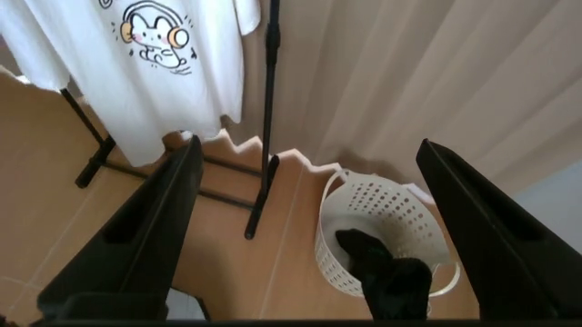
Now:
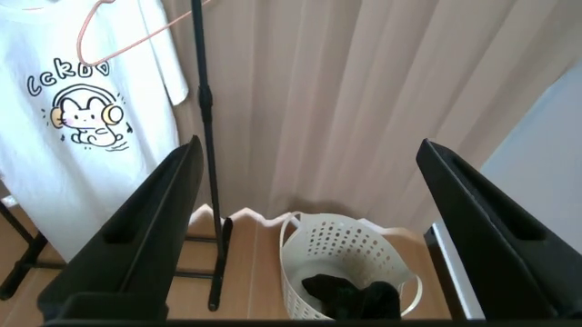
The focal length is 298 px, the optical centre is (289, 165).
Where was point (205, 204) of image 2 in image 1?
[256, 137]
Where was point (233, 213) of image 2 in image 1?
[281, 151]
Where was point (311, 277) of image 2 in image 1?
[346, 230]
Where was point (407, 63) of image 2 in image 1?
[528, 24]
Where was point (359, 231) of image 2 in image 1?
[406, 200]
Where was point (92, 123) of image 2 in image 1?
[158, 43]
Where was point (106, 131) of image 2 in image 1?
[171, 53]
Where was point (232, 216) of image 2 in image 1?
[280, 154]
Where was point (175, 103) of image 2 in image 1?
[244, 32]
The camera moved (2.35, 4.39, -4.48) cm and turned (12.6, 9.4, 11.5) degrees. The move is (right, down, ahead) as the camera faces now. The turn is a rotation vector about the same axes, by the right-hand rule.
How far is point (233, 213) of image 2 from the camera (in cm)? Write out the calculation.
Same point in image 1: (281, 151)
Lens distortion: small
Corrected for the turn = (281, 151) rotated by (-12.6, -9.4, -11.5) degrees = (235, 224)
Disparity in y = 224 - 213 = 11 px
Pixels from centre = 224 - 165 = 59 px
Depth = (focal length * move down - pixels from centre * move ahead) / disparity = (298 * 4.39 - 59 * (-4.48)) / 11 = (1308.22 - (-264.32)) / 11 = 1572.54 / 11 = 143.0 cm
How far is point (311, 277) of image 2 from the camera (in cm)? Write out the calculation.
Same point in image 1: (346, 230)
Lens distortion: small
Corrected for the turn = (346, 230) rotated by (-12.6, -9.4, -11.5) degrees = (318, 292)
Disparity in y = 292 - 277 = 15 px
Pixels from centre = 292 - 165 = 127 px
Depth = (focal length * move down - pixels from centre * move ahead) / disparity = (298 * 4.39 - 127 * (-4.48)) / 15 = (1308.22 - (-568.96)) / 15 = 1877.18 / 15 = 125.1 cm
